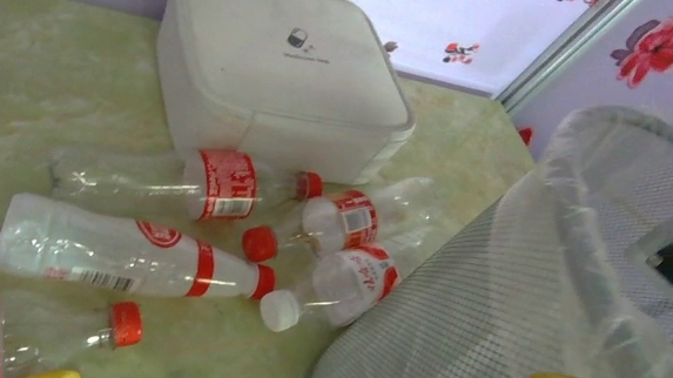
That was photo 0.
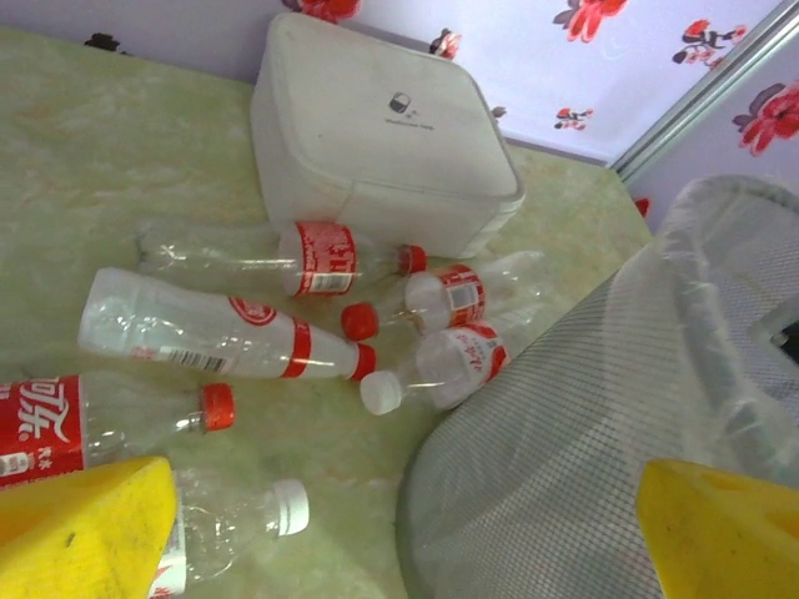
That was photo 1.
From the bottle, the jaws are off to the right as seen in the photo.
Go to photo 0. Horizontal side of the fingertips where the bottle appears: left
